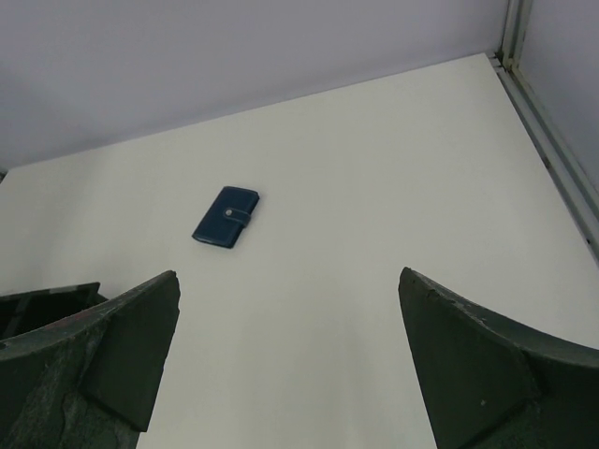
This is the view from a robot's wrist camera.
From the wrist camera view, is the dark-blue card holder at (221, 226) on the gripper's left side?
Yes.
What distance separates the dark-blue card holder from the camera?
The distance from the camera to the dark-blue card holder comes out to 0.568 m.
